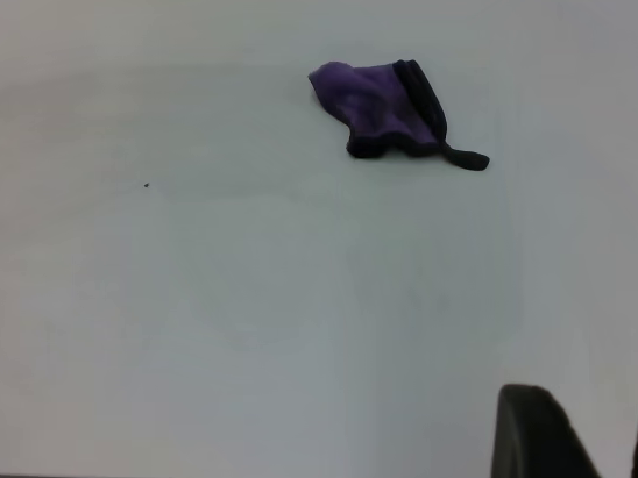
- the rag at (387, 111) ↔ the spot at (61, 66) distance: 309 mm
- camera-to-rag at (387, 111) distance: 617 mm
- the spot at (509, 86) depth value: 646 mm
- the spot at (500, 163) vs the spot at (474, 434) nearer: The spot at (474, 434)
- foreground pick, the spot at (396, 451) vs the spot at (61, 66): The spot at (396, 451)
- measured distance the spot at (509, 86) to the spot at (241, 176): 257 mm
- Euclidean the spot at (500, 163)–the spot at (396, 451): 262 mm
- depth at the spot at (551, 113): 627 mm
